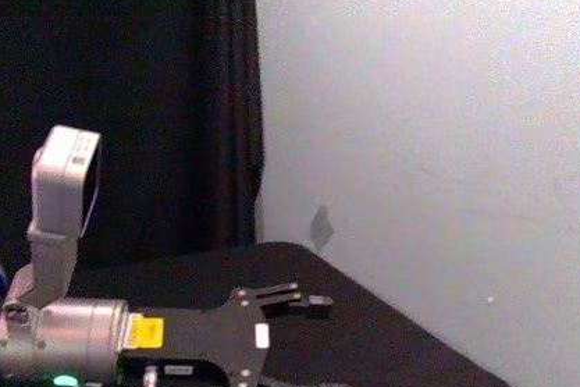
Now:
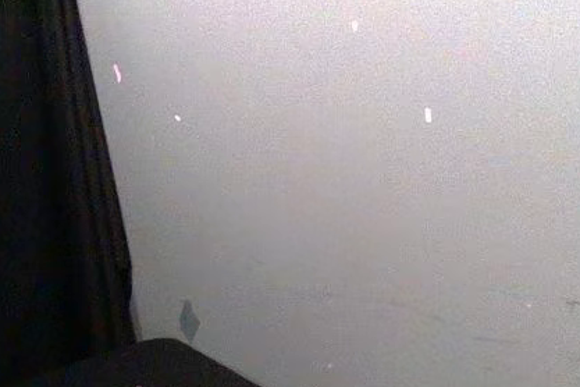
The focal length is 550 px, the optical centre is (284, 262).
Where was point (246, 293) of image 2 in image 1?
[399, 204]
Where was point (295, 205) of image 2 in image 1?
[488, 104]
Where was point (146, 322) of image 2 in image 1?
[272, 222]
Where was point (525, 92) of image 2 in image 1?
out of view
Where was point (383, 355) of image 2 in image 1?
[570, 297]
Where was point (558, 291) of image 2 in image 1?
out of view
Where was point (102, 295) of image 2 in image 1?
[231, 189]
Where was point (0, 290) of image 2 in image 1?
[133, 168]
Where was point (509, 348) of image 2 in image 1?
out of view
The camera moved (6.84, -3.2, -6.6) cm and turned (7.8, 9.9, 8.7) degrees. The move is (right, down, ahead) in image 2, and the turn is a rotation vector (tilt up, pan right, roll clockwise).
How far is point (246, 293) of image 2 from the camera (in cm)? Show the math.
Same point in image 1: (399, 204)
Lens distortion: small
Without the rotation = (399, 204) rotated by (-7.8, -9.9, -8.7) degrees = (298, 270)
Shift in x = 298 − 246 = 52 px
Pixels from centre = 298 − 284 = 14 px
Depth = (focal length × move right − pixels from centre × move ahead) ÷ shift = (550 × 6.84 − 14 × (-6.6)) ÷ 52 = (3762 − (-92.4)) ÷ 52 = 3854.4 ÷ 52 = 74.1 cm
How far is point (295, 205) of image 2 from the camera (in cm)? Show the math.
Same point in image 1: (488, 104)
Lens distortion: small
Without the rotation = (488, 104) rotated by (-7.8, -9.9, -8.7) degrees = (363, 168)
Shift in x = 363 − 295 = 68 px
Pixels from centre = 363 − 284 = 79 px
Depth = (focal length × move right − pixels from centre × move ahead) ÷ shift = (550 × 6.84 − 79 × (-6.6)) ÷ 68 = (3762 − (-521.4)) ÷ 68 = 4283.4 ÷ 68 = 63.0 cm
